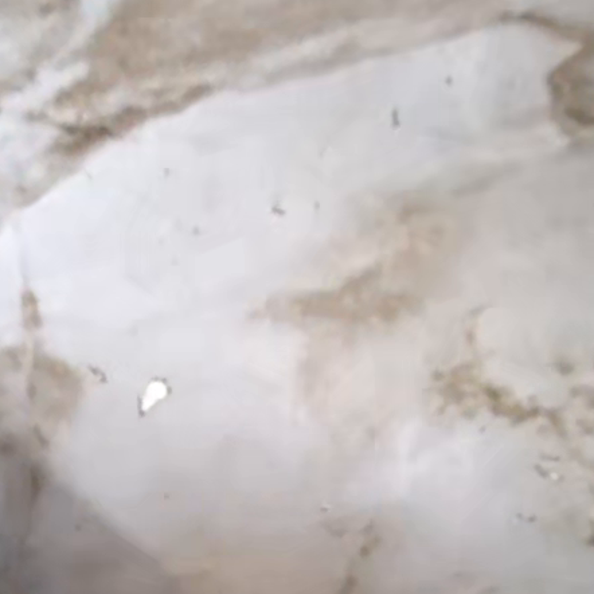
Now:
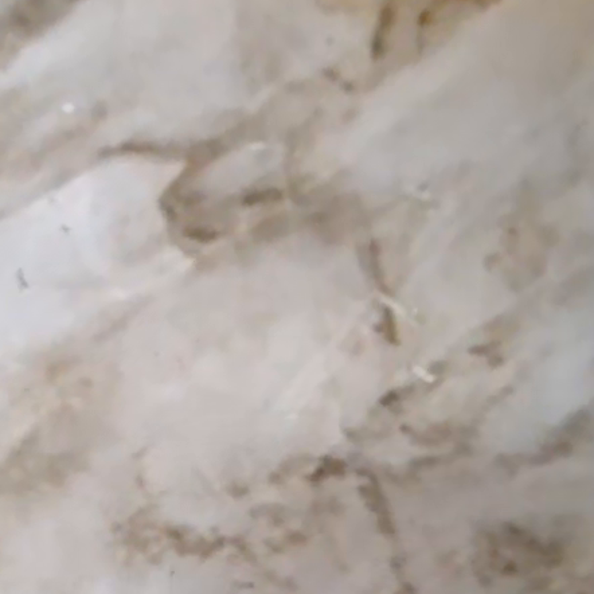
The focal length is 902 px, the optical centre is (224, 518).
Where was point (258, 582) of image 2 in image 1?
[564, 457]
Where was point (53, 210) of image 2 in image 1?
[440, 59]
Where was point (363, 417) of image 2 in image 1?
out of view
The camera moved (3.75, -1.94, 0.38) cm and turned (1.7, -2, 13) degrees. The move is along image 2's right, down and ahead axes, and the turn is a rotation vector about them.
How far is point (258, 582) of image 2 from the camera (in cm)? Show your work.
Same point in image 1: (564, 457)
Lens distortion: small
Corrected for the turn = (564, 457) rotated by (-1.7, 2, -13) degrees = (579, 404)
Parallax in x = 579 - 258 = 321 px
Pixels from centre = 579 - 224 = 355 px
Depth = (focal length · move right - pixels from centre · move ahead) / parallax = (902 · 3.75 - 355 · 0.38) / 321 = (3382.5 - 134.9) / 321 = 3247.6 / 321 = 10.1 cm
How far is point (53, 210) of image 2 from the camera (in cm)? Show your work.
Same point in image 1: (440, 59)
Lens distortion: small, but non-square pixels can throw off triangulation
Estimated depth ≈ 10.4 cm
